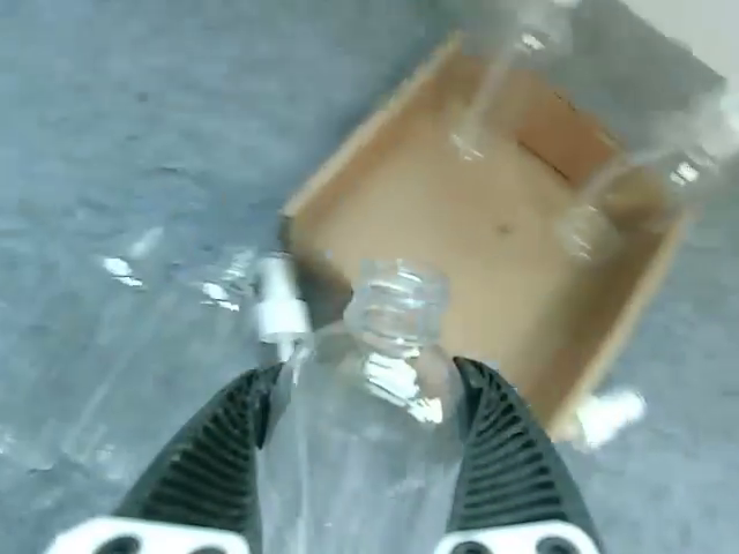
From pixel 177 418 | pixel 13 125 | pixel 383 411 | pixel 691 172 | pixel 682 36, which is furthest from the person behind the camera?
pixel 682 36

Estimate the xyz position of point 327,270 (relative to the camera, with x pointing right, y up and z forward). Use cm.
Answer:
(-2.5, 0.3, 23.9)

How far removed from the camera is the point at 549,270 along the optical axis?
11.38 inches

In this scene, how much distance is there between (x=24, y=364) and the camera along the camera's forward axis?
0.233 meters

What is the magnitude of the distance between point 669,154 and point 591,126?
0.090 meters

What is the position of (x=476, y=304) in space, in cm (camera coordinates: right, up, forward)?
(5.0, -1.4, 27.6)

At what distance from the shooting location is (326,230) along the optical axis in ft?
0.902

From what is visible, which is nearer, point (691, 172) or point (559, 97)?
point (559, 97)

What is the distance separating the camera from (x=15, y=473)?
21.9 cm

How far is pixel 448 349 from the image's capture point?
10.46 inches

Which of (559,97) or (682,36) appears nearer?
(559,97)

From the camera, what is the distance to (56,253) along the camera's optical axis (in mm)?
250

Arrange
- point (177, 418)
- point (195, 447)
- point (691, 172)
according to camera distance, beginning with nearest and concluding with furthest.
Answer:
point (195, 447), point (177, 418), point (691, 172)

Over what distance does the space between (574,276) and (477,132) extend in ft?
0.328

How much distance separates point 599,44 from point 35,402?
38.5 cm

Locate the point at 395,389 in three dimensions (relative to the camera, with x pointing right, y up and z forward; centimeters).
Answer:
(0.3, -2.8, 12.9)

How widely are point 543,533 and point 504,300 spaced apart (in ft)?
0.686

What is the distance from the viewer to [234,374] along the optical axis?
246 millimetres

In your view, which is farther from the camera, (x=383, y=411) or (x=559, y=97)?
(x=559, y=97)

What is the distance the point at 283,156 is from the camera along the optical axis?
0.938ft

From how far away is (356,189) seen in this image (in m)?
0.285

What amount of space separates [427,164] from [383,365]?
19.1 centimetres

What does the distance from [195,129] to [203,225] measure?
5.6cm
